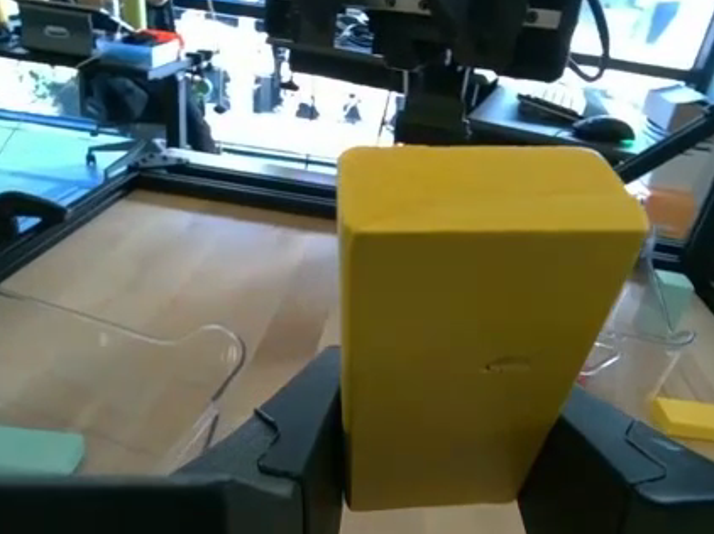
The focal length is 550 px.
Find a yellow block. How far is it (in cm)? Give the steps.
Pixel: (479, 306)
Edge pixels: (343, 328), (603, 323)
Apparent size = sqrt((603 - 343)**2 + (328 - 323)**2) = 260 px
True size ~ 3.4 cm
Distance from the camera = focal length * true size / apparent size = 550 * 3.4 / 260 = 7.2 cm
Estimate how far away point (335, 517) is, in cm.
8.2
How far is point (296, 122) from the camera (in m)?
3.230
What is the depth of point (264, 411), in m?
0.075
